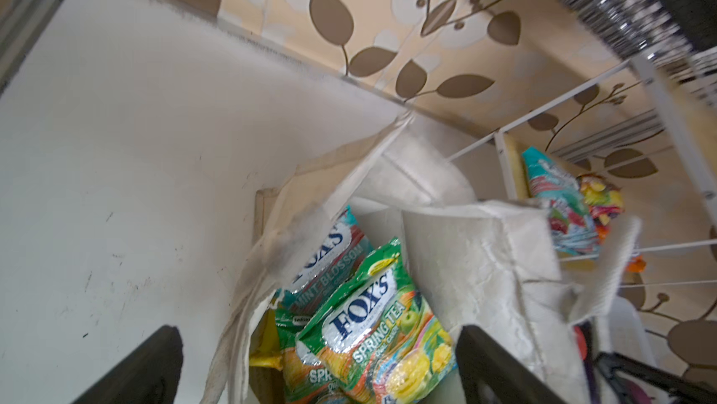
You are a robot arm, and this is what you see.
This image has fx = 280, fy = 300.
Q: How far from the tips of my gripper is the green packet located at 374,335, in centimeters?
A: about 19.9 cm
